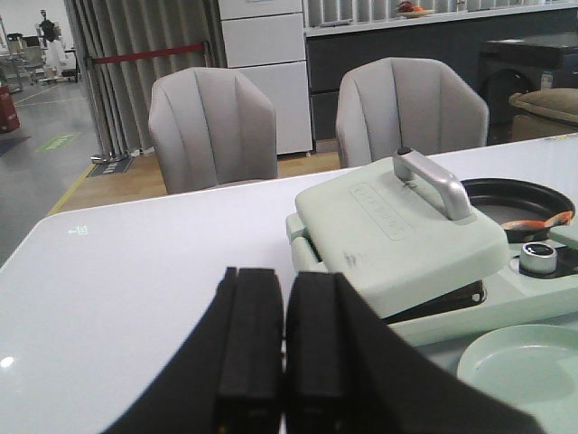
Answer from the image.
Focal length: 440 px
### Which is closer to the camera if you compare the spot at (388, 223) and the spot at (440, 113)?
The spot at (388, 223) is closer.

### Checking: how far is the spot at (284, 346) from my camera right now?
9.3 centimetres from the camera.

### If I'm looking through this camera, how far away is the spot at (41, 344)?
Close to 52.3 centimetres.

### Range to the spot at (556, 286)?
Maybe 43.7 centimetres.

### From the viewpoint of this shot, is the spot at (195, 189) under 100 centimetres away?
nope

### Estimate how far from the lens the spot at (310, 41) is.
327.8 centimetres.

